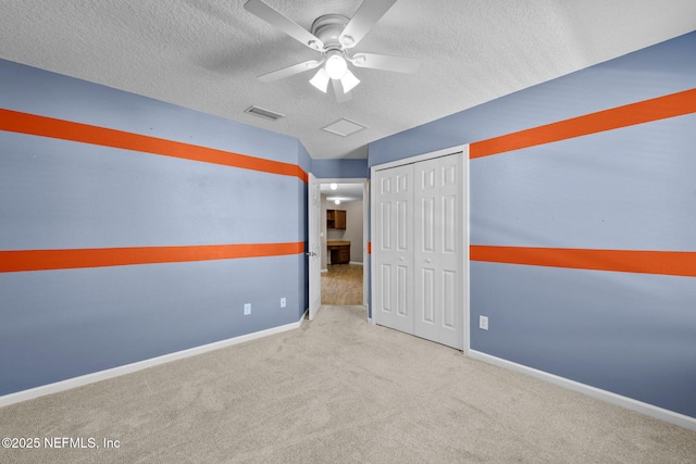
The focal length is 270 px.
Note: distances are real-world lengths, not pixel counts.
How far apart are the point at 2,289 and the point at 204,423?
1.80 meters

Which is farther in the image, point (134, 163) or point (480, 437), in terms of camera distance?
point (134, 163)

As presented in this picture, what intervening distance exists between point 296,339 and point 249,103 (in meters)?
2.67

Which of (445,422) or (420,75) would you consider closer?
(445,422)

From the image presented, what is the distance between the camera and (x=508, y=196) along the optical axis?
2.60 meters

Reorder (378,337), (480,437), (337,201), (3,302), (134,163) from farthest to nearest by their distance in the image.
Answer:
(337,201), (378,337), (134,163), (3,302), (480,437)

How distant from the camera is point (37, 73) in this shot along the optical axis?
7.04 feet

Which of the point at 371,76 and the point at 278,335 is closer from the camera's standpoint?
the point at 371,76

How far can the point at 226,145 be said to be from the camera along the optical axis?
10.3 feet

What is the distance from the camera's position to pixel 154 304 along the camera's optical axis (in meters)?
2.66

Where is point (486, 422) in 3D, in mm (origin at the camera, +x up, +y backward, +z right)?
(-1282, -1840, 934)

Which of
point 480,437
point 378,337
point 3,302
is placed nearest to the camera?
point 480,437

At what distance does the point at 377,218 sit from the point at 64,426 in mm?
3375

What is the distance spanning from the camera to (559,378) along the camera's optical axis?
227 centimetres

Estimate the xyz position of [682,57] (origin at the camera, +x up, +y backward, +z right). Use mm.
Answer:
(1159, -1809, 2214)

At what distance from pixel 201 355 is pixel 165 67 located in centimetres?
270

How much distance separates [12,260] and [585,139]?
4.49 m

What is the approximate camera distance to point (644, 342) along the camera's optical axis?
1934mm

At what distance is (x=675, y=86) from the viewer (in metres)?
1.83

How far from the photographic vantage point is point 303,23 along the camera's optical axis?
1697 mm

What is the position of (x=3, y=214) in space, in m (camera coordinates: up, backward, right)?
(0.13, -2.02, -2.55)

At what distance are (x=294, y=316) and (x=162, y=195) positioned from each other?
211cm

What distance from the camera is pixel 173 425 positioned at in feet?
5.94
